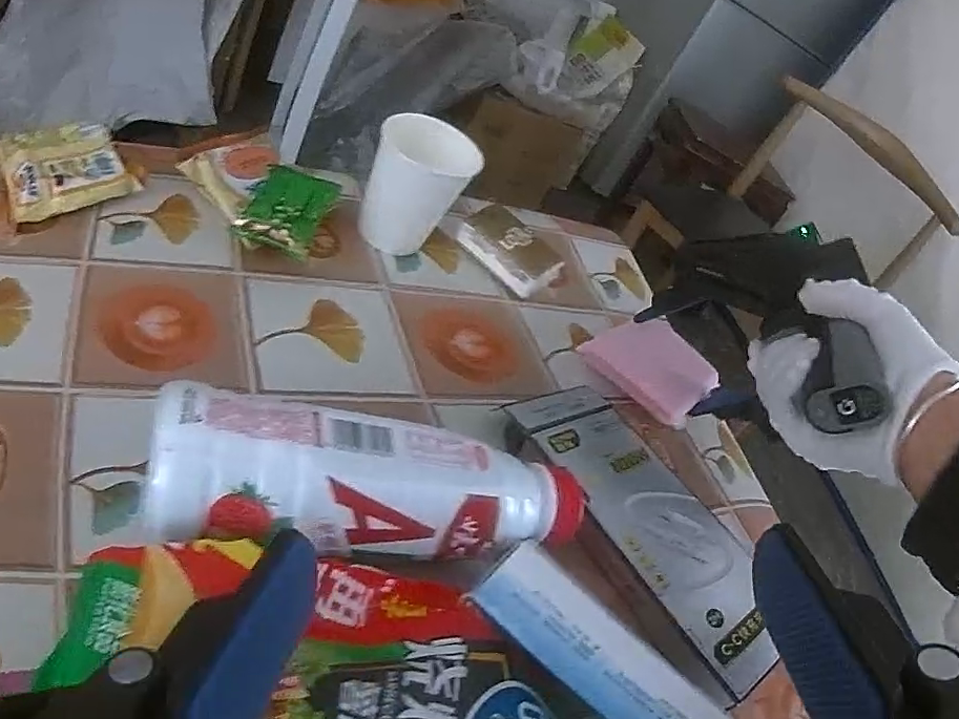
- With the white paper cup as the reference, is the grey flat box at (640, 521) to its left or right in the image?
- right
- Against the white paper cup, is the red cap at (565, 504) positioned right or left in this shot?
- right
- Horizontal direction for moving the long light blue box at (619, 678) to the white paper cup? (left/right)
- left
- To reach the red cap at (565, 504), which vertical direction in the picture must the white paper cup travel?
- down
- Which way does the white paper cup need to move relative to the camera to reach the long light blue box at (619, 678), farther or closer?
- closer
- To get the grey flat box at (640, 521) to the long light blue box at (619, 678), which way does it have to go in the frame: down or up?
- down
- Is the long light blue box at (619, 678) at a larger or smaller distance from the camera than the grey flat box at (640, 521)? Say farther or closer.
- closer
